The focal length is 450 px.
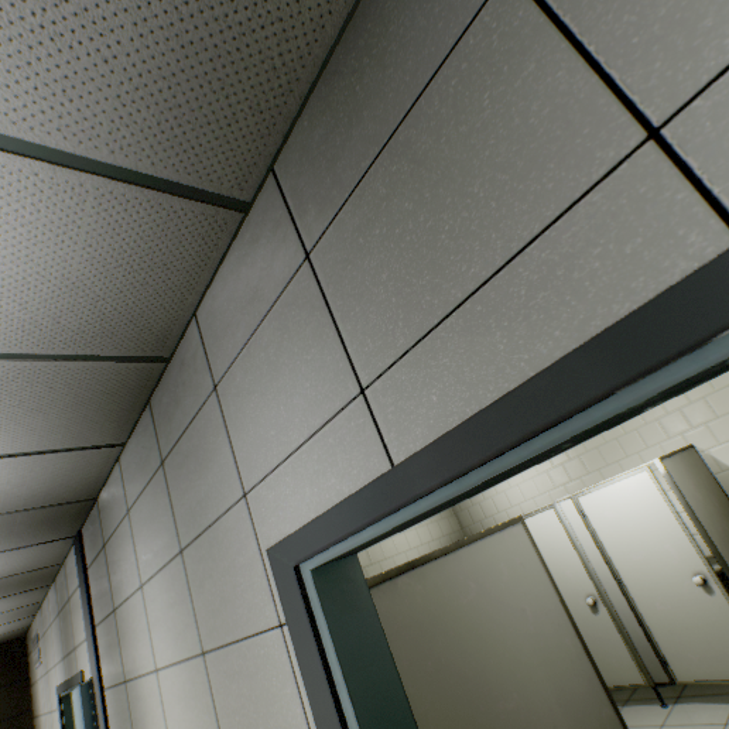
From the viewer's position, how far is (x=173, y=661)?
7.73ft

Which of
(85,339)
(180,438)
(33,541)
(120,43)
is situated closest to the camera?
(120,43)

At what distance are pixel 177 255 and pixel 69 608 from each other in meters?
4.79

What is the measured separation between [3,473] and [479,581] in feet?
9.13

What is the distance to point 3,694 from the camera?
7.31m

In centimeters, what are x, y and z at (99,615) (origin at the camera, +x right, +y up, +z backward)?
(-218, -208, -362)

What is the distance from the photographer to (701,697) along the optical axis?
3793 millimetres

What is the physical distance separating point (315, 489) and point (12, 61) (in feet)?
4.28

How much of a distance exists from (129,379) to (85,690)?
2553 mm

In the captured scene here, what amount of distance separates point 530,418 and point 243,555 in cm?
137

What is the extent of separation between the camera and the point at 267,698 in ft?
5.29

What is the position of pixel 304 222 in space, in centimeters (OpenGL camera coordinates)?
(-19, 44, -146)

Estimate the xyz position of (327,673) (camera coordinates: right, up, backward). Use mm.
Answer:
(-114, -942, -1319)

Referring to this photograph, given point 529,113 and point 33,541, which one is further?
point 33,541

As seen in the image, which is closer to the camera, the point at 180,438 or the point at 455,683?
the point at 455,683

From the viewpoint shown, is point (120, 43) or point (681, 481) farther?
point (681, 481)

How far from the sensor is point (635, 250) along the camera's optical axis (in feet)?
2.46

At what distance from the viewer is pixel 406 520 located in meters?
1.11

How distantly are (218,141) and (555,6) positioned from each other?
3.21ft

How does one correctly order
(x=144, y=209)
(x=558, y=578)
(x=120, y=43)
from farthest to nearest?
(x=558, y=578) > (x=144, y=209) > (x=120, y=43)

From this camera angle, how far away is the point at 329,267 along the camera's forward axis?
4.45ft

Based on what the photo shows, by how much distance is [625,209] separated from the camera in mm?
763

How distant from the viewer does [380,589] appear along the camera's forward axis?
1.64 metres
